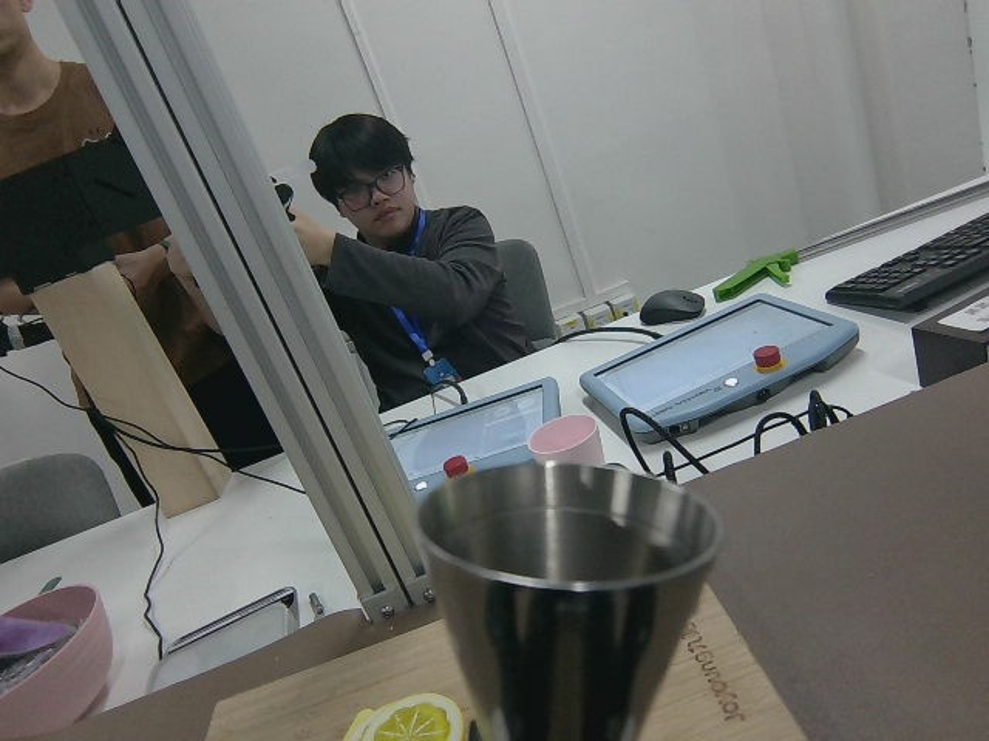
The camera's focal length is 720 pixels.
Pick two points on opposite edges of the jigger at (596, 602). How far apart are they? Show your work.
True size ≈ 5.0 cm
Opposite edges: (438, 602), (696, 602)
Size in the image = 696 − 438 = 258 px
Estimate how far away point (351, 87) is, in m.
2.159
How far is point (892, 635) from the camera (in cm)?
36.7
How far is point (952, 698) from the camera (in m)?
0.325
